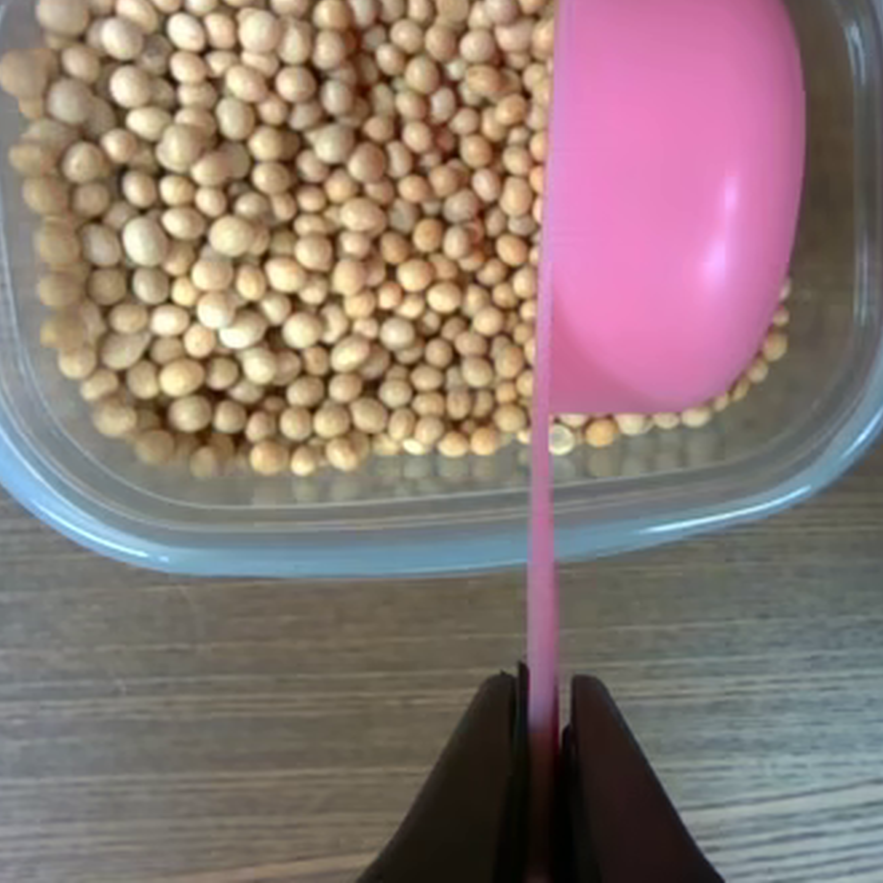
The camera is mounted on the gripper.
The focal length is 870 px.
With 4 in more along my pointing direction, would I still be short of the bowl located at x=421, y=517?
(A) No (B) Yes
A
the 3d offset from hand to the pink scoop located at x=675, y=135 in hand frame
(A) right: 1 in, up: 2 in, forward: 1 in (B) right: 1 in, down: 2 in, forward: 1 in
A
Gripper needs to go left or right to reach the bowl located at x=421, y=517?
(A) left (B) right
A
